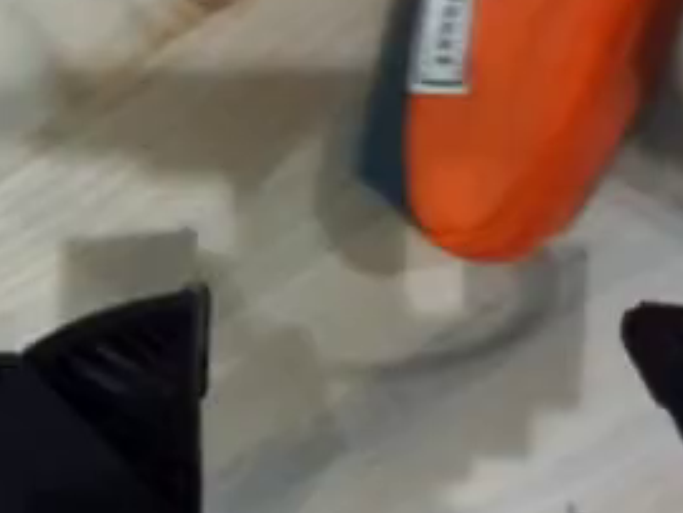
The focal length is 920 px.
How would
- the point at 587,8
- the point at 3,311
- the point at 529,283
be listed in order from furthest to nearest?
1. the point at 529,283
2. the point at 3,311
3. the point at 587,8

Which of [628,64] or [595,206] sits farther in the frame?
[595,206]

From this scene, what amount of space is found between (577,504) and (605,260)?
90 mm

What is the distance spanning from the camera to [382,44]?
1.104ft

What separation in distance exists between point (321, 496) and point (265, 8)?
176 mm

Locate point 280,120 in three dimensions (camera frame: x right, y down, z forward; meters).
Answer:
(-0.022, -0.048, 0.330)

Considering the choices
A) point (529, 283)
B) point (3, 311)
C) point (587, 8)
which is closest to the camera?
point (587, 8)

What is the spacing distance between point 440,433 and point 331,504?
47 mm

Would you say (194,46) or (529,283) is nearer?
(194,46)

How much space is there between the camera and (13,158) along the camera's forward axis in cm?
31.3

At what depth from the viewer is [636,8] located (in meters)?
0.256

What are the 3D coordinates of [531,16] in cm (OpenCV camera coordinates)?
(5.2, -6.7, 26.8)

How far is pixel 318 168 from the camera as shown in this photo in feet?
1.093

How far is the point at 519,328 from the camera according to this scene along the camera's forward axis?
34.9cm

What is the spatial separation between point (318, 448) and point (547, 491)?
3.38 inches

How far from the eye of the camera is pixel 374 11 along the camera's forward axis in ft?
1.101

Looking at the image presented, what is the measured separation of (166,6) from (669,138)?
0.618 feet

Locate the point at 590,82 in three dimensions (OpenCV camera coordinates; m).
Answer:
(0.065, -0.046, 0.257)

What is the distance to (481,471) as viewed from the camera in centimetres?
34.7

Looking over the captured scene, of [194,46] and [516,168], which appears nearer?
[516,168]

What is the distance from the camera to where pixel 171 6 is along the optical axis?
32.2cm

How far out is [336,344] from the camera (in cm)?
33.6

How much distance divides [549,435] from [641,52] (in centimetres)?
14.5
